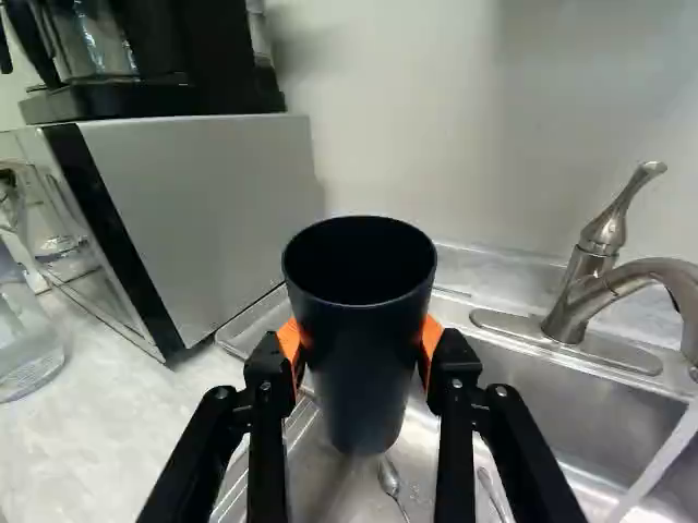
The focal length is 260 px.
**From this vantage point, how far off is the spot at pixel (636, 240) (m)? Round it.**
It's 0.39 m away.

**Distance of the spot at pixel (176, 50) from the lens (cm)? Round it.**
30 cm or so.

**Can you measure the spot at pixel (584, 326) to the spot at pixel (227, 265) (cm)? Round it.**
Estimated: 54 cm.

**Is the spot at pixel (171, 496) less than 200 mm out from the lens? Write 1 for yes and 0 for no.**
1

